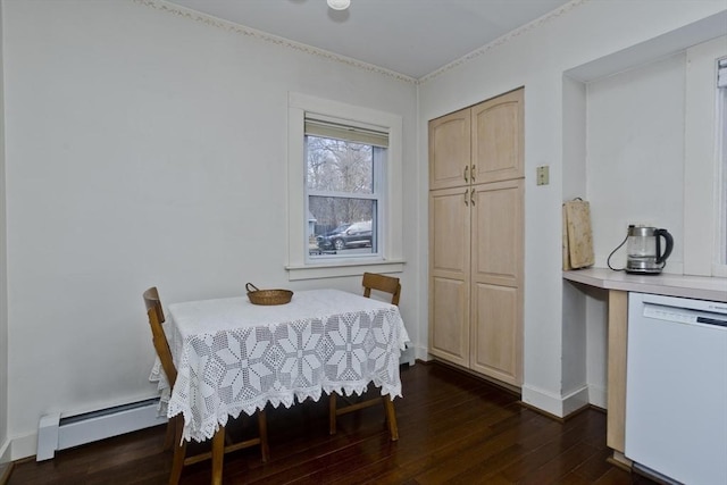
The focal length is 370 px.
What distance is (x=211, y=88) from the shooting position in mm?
2410

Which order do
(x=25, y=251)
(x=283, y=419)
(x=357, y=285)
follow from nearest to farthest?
(x=25, y=251) → (x=283, y=419) → (x=357, y=285)

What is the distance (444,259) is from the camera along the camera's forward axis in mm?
3199

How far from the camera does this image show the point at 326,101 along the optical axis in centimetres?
285

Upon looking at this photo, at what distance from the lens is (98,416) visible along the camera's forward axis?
205cm

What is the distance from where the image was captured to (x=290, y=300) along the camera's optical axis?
7.10 feet

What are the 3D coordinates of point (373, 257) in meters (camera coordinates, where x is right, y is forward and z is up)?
(0.09, 3.24, -0.13)

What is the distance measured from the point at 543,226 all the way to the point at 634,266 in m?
0.54

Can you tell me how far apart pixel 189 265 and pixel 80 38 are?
1.40 metres

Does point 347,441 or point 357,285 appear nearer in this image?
point 347,441

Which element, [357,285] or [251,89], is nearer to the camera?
[251,89]

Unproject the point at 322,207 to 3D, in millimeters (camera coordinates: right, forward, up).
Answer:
(-338, 2973, 287)

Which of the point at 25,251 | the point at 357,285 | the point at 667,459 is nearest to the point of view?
the point at 667,459

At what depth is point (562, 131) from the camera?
7.66 feet

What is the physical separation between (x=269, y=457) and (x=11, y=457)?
4.28 ft

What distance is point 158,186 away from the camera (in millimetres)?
2254

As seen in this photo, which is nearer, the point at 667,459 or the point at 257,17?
the point at 667,459

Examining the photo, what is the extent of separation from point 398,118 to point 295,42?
3.44 ft

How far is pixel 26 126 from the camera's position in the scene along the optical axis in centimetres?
192

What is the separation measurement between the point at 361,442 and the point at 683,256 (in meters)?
2.10

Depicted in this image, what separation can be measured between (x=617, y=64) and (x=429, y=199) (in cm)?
161

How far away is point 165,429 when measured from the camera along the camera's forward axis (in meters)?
2.19

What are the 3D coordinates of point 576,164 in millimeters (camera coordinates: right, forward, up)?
(1414, 2424, 520)
